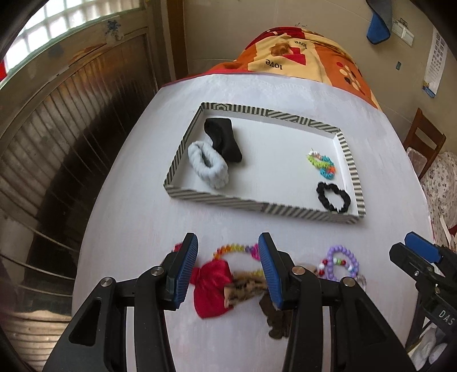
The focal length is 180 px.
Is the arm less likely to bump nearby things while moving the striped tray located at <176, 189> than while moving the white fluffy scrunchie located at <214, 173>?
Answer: no
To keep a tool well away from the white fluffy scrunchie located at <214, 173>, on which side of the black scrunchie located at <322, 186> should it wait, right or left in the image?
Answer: right
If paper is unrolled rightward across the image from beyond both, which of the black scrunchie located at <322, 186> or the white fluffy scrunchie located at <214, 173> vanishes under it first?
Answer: the white fluffy scrunchie
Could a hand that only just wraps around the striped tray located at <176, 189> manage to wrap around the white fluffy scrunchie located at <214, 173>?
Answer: yes
